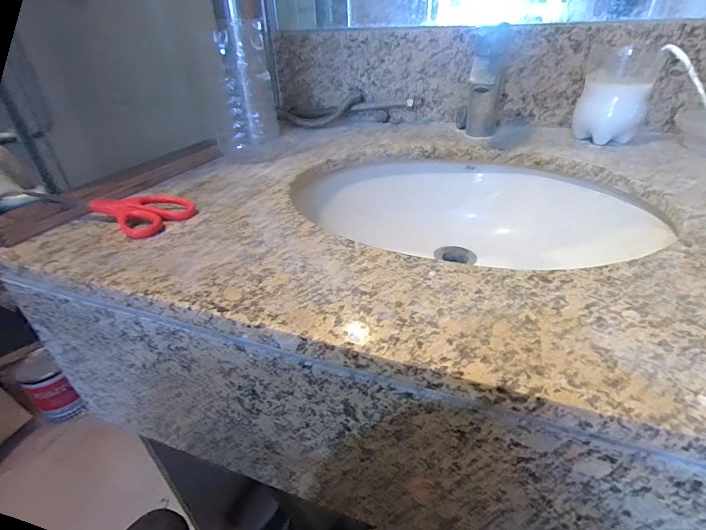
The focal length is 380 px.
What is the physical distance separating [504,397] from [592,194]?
1.413 feet

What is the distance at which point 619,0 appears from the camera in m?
1.248

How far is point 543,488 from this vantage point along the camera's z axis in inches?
10.29

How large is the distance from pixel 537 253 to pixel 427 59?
15.38 inches

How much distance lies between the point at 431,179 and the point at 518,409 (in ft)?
1.467

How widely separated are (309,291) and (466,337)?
124 mm

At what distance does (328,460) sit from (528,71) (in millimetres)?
657

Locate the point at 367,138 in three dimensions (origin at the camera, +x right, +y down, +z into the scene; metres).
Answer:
(0.024, -0.218, 0.658)

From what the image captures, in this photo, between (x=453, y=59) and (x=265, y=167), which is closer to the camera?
(x=265, y=167)

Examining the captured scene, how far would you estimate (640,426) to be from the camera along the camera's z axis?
0.668 feet

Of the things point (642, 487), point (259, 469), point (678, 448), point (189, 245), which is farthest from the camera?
point (259, 469)

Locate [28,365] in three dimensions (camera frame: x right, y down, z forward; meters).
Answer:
(-1.012, 0.315, 1.192)

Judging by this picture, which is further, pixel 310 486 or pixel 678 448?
pixel 310 486

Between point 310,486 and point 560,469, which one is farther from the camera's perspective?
point 310,486

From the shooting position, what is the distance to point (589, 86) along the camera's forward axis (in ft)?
1.874

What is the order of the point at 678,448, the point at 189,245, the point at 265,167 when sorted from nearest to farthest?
the point at 678,448 → the point at 189,245 → the point at 265,167

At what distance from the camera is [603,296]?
0.287m

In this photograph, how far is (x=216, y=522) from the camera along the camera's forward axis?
84.3 centimetres

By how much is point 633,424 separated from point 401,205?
451mm

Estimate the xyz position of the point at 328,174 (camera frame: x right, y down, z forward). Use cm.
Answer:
(-3.7, -13.7, 57.7)

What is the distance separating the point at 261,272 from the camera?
13.06 inches

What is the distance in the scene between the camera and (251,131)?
0.610 metres

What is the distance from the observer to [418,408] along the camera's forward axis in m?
0.262
